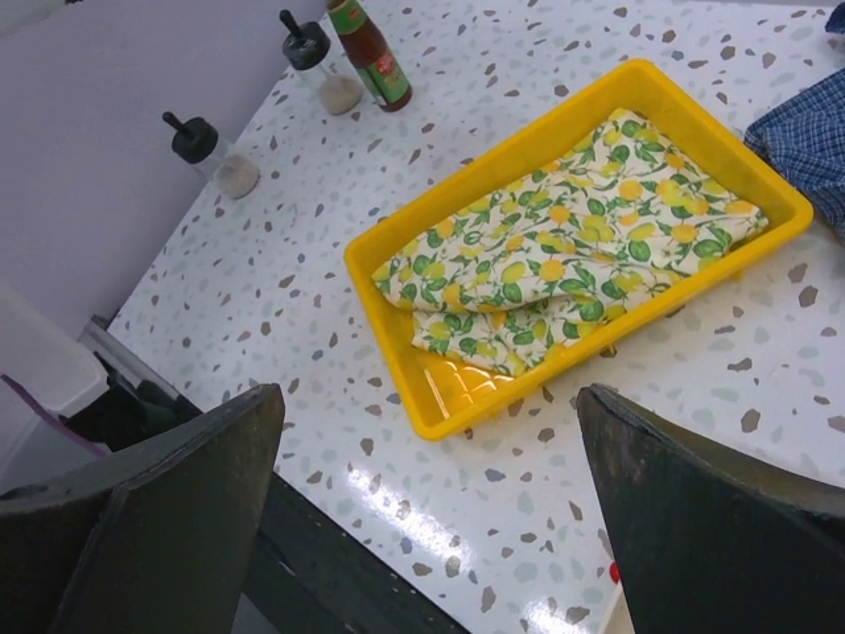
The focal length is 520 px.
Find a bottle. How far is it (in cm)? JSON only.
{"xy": [365, 45], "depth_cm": 62.9}
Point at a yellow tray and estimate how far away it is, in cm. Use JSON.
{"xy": [446, 395], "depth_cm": 52.8}
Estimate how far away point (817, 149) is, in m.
0.442
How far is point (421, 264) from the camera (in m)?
0.554
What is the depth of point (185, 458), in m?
0.090
